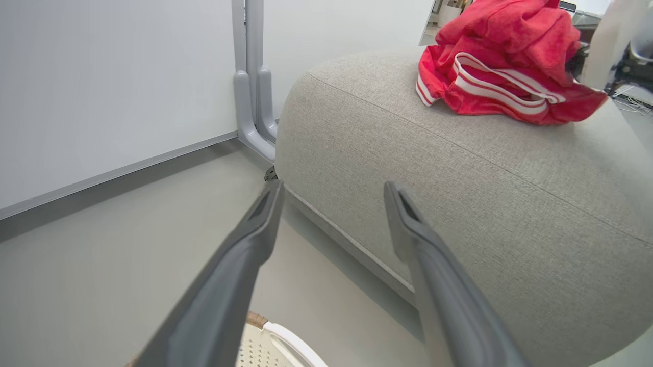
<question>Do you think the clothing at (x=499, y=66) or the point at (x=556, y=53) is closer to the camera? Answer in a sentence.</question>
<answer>When the clothing at (x=499, y=66) and the point at (x=556, y=53) are compared by distance to the camera, the closer is the point at (x=556, y=53).</answer>
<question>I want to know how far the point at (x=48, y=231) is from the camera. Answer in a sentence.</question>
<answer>In camera coordinates, the point at (x=48, y=231) has a depth of 44.9 cm.</answer>
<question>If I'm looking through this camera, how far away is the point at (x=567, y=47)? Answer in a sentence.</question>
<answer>Looking through the camera, the point at (x=567, y=47) is about 23.7 cm away.</answer>
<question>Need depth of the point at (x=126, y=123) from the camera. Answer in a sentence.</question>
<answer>The distance between the camera and the point at (x=126, y=123) comes out to 47.3 cm.</answer>
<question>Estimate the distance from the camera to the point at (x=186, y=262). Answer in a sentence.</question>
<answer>The estimated depth of the point at (x=186, y=262) from the camera is 45.6 cm.</answer>
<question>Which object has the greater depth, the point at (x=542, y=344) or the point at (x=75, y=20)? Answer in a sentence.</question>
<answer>Seen from the camera, of the point at (x=542, y=344) and the point at (x=75, y=20) the further one is the point at (x=75, y=20).</answer>
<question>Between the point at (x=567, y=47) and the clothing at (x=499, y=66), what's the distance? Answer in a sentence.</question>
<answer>The 3D distance between the point at (x=567, y=47) and the clothing at (x=499, y=66) comes to 6.0 cm.</answer>
